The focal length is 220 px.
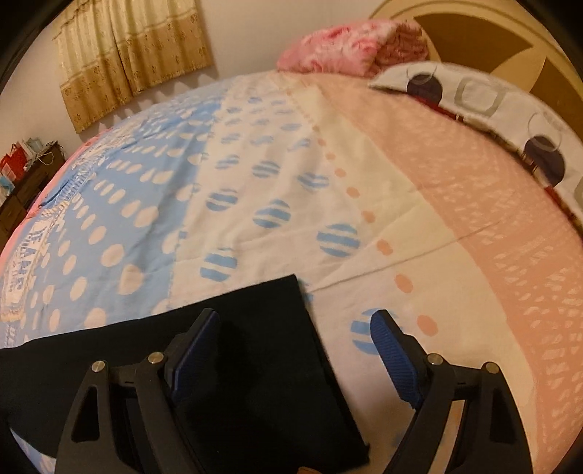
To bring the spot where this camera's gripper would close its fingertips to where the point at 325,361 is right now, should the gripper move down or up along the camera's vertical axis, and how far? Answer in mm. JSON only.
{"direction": "down", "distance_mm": 26}

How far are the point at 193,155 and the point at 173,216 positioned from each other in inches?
5.30

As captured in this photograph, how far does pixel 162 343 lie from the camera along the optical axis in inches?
4.83

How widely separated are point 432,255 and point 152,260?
0.765 ft

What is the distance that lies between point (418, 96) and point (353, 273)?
1.503ft

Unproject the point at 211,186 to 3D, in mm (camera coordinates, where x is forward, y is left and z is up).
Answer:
(226, 90, 70)

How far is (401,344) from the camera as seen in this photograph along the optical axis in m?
0.080

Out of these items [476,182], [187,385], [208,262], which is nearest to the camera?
[187,385]

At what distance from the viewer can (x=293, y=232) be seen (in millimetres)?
175

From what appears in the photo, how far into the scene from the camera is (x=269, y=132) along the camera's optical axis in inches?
11.58

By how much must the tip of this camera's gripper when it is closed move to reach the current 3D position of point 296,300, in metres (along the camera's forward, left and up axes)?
(0.008, 0.000, 0.005)

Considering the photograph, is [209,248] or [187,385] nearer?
[187,385]

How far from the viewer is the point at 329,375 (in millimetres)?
107

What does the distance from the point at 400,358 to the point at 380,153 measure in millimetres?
236

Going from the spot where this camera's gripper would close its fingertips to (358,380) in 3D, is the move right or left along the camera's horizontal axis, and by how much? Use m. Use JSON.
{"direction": "right", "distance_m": 0.034}

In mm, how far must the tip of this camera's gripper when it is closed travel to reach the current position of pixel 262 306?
23

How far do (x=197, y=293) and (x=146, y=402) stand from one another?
106 millimetres

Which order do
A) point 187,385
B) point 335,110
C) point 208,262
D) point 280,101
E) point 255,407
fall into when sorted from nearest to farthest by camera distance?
point 187,385 → point 255,407 → point 208,262 → point 335,110 → point 280,101

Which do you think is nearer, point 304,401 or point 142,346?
point 304,401

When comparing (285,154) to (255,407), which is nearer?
(255,407)

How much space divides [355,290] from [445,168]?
20.3 cm

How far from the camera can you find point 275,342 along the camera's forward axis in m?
0.121

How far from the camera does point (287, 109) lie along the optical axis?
35.1 cm

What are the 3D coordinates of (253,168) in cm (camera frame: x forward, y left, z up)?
(23.6, 4.6, 9.1)

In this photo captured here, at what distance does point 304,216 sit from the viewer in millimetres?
184

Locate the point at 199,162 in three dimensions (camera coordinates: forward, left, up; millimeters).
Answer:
(266, 127, 118)

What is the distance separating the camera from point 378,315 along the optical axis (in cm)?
10.7
